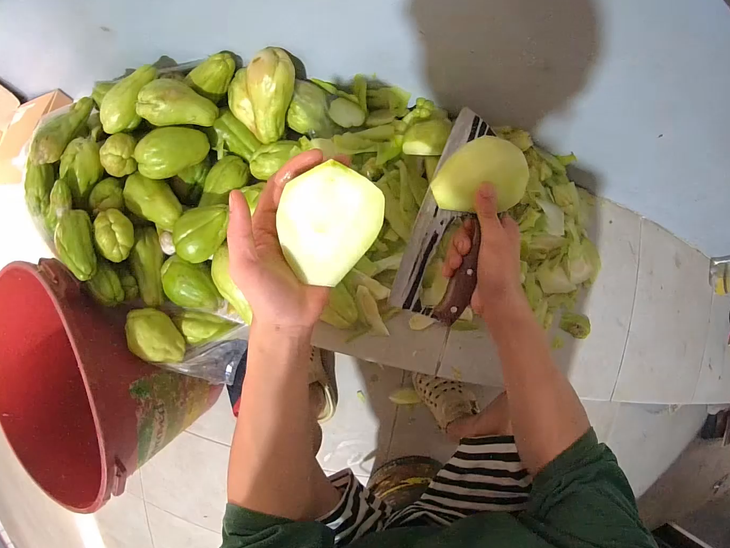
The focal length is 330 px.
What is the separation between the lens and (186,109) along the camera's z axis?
372 millimetres

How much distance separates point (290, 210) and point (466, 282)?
0.648 ft

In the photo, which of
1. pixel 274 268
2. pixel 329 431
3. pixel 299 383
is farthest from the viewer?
pixel 329 431

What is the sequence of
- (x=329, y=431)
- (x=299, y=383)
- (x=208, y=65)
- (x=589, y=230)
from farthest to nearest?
(x=329, y=431)
(x=589, y=230)
(x=208, y=65)
(x=299, y=383)

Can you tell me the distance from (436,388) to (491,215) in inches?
22.43

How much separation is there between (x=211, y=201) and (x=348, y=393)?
1.938ft

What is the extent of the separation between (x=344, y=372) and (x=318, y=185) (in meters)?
0.677

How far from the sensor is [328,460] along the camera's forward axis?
0.805 meters

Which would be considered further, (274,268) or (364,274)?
(364,274)

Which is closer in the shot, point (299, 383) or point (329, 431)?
point (299, 383)

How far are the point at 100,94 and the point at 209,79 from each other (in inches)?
8.75

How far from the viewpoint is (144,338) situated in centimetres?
39.7

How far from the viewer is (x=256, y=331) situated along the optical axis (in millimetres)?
249

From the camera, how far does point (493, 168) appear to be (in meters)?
0.289

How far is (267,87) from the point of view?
1.191 feet

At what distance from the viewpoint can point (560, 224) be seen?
425mm

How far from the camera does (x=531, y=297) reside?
1.552ft

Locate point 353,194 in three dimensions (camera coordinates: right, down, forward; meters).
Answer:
(-0.009, -0.059, 0.240)

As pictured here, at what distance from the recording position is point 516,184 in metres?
0.301

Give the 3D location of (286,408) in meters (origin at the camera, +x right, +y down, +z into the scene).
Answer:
(-0.067, 0.115, 0.258)

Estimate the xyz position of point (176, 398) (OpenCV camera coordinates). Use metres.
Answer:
(-0.363, 0.244, 0.524)

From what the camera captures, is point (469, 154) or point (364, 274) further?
point (364, 274)

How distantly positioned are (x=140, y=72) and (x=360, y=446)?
3.163ft
